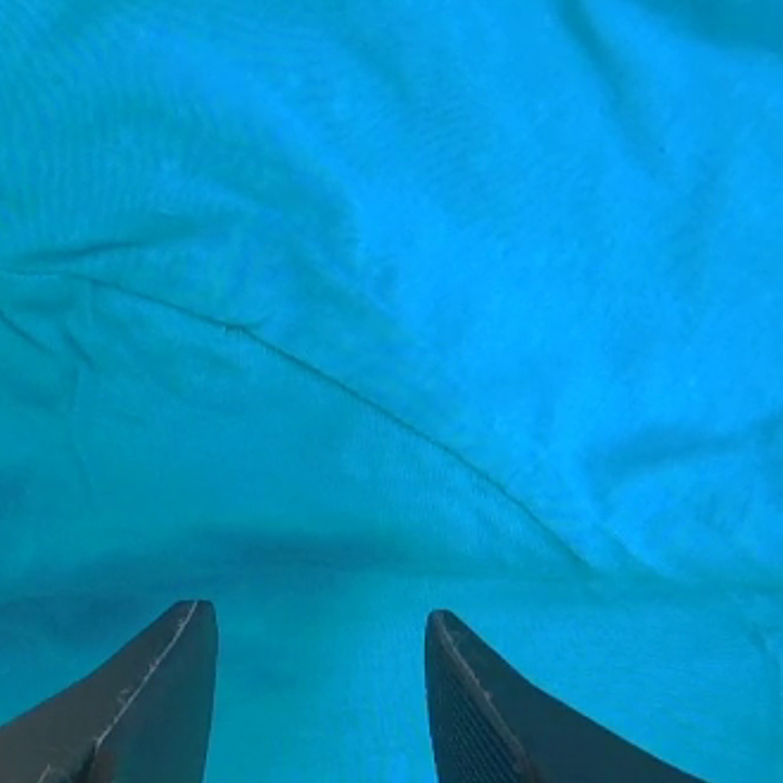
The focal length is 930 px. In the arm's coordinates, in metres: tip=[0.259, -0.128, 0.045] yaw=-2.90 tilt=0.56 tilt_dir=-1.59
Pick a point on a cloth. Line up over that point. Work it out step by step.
Cloth: at (615, 300)
Where the gripper would land: (293, 573)
Error right in the picture: about 0.058 m
Error up in the picture: about 0.048 m
Picture right, in the arm's axes = (cos(yaw), sin(yaw)) = (cos(-2.90), sin(-2.90)) = (-0.971, -0.239)
Picture up, in the arm's axes = (-sin(yaw), cos(yaw)) = (0.239, -0.971)
Move = error right * picture right + error up * picture up = 0.058 * (-0.971, -0.239) + 0.048 * (0.239, -0.971) = (-0.045, -0.060) m
New position = tip + move = (0.259, -0.128) + (-0.045, -0.060) = (0.214, -0.188) m
Length of the move = sqrt((-0.045)^2 + (-0.060)^2) = 0.075 m
Already lined up (within 0.02 m)? 0.075 >= 0.02, so no
